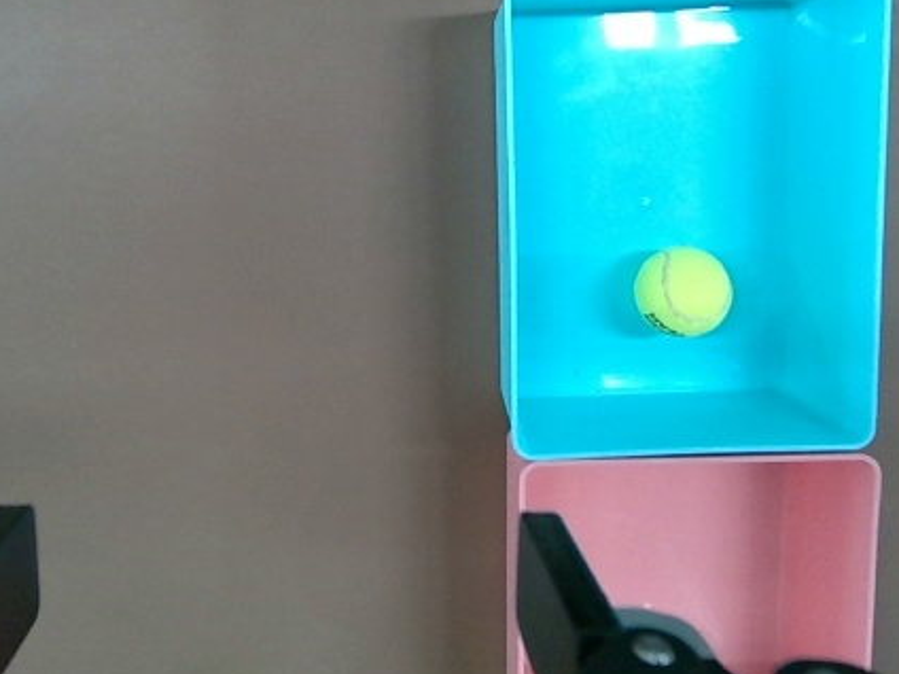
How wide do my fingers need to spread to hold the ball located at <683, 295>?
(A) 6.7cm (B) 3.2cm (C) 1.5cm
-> A
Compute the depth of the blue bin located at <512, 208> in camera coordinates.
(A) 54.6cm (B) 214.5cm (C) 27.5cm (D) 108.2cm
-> A
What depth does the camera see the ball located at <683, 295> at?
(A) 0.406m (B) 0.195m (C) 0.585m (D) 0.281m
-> C
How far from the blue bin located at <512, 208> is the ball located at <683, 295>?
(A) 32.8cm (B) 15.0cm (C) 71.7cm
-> B
